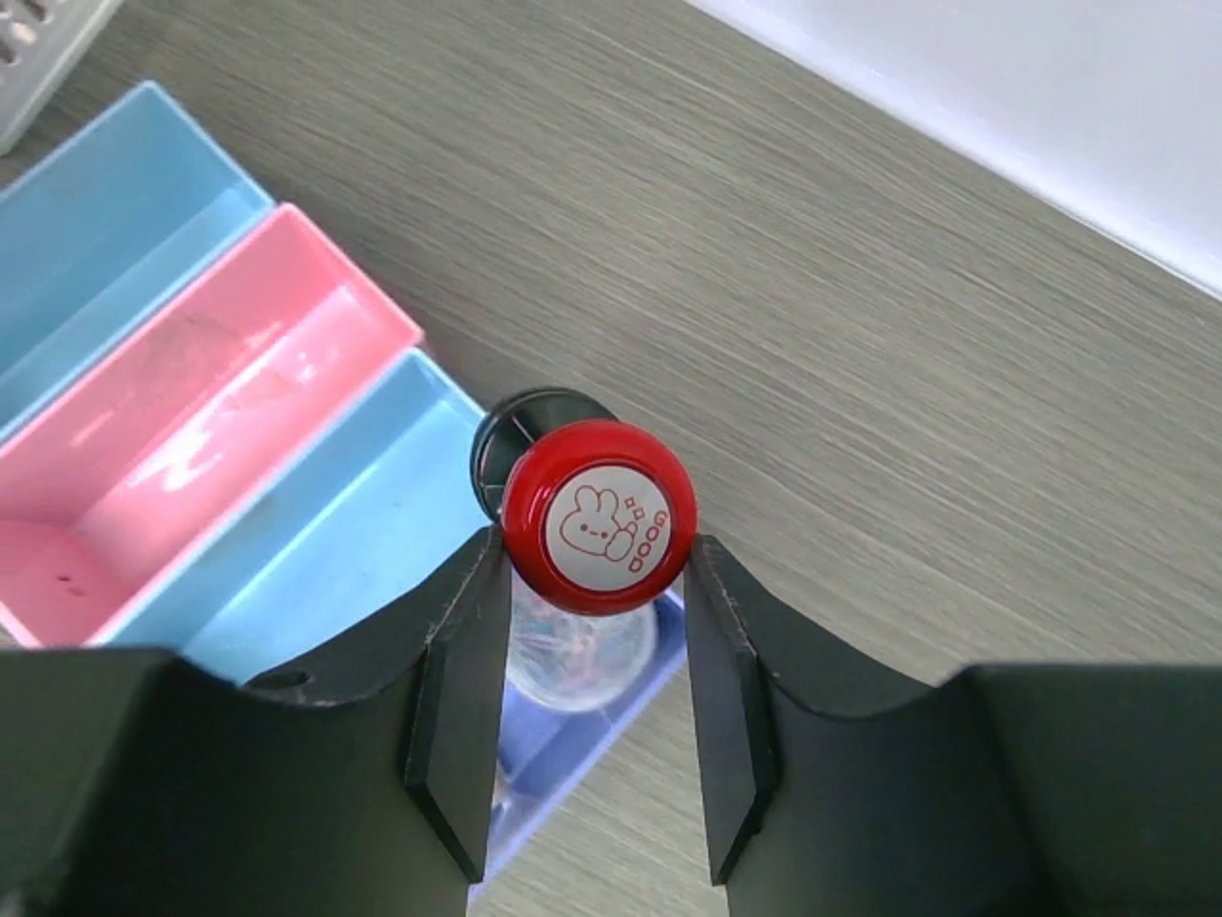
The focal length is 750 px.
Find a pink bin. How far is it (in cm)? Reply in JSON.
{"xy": [134, 469], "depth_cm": 32.3}
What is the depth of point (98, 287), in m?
0.34
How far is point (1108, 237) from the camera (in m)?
0.38
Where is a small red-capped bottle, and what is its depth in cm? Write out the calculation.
Location: (592, 501)
Opposite edges: (529, 583), (625, 425)
Apparent span = √((625 − 529)² + (583 − 425)²) = 185 px
True span ≈ 3.4 cm
Distance = focal length × true span / apparent span = 750 × 3.4 / 185 = 13.8 cm
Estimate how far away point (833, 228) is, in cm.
37.1
